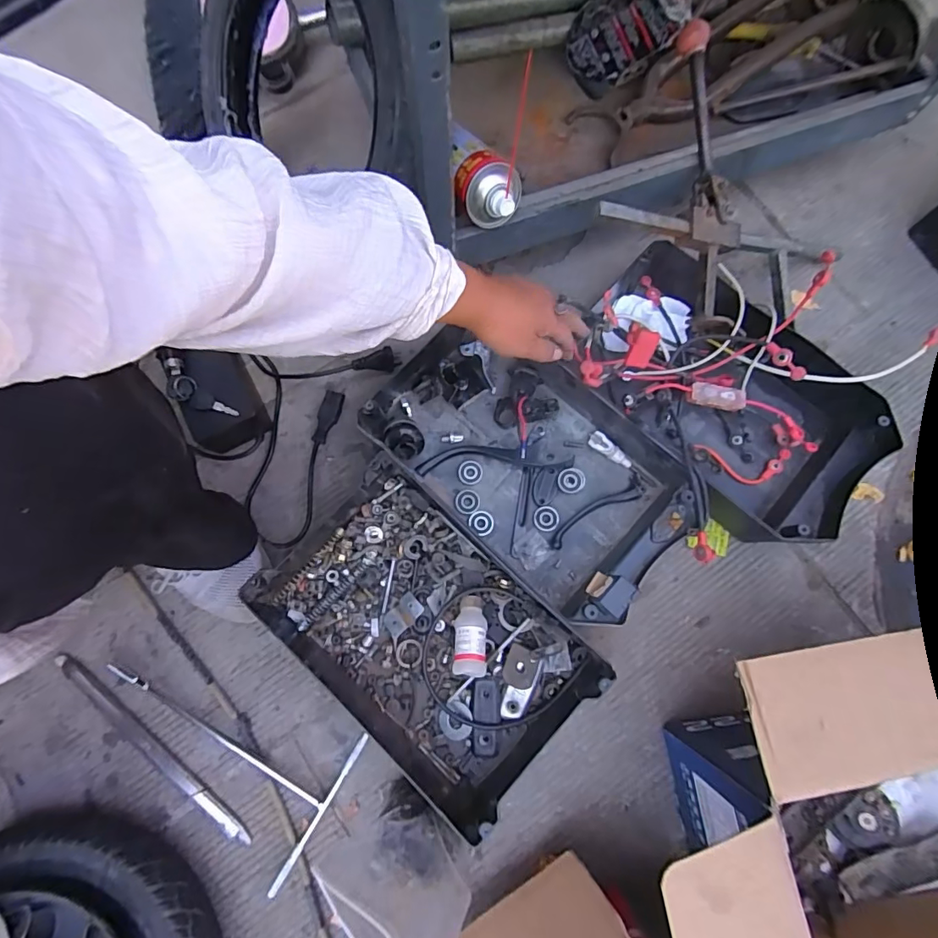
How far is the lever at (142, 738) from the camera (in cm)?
54.1
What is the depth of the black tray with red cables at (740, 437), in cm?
58.8
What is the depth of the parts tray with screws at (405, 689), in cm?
54.1
